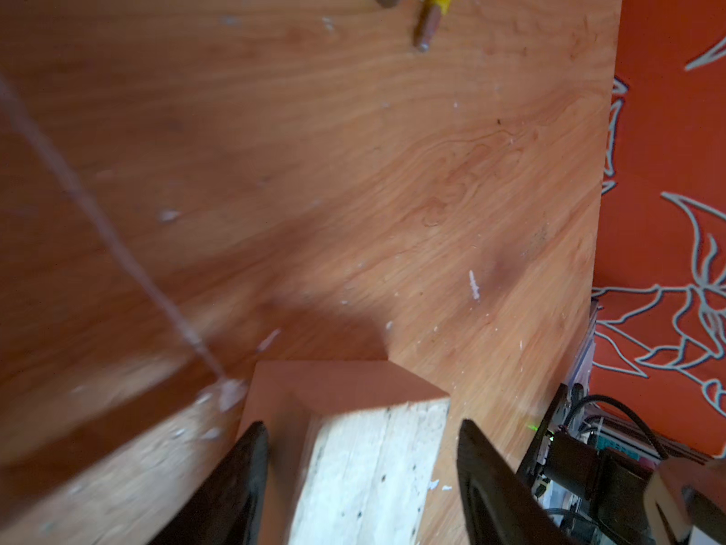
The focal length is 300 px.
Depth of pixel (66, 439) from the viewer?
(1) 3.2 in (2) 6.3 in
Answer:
(1) 3.2 in
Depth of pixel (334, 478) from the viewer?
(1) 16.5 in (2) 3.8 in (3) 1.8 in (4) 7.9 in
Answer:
(2) 3.8 in
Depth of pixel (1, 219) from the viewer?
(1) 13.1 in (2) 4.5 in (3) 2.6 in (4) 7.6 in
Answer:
(3) 2.6 in
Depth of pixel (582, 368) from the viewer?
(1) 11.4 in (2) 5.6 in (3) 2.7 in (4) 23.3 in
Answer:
(4) 23.3 in
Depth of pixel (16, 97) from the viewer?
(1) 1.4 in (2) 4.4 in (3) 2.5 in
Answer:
(3) 2.5 in
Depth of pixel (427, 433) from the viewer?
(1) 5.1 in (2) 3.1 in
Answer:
(1) 5.1 in
